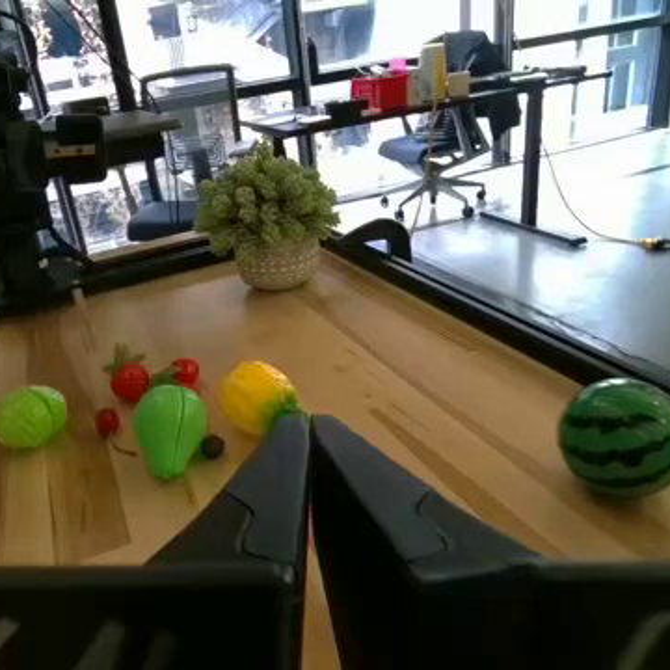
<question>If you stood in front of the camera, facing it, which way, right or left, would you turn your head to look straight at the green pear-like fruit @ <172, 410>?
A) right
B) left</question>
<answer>A</answer>
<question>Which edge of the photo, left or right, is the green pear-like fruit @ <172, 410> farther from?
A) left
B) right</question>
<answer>B</answer>
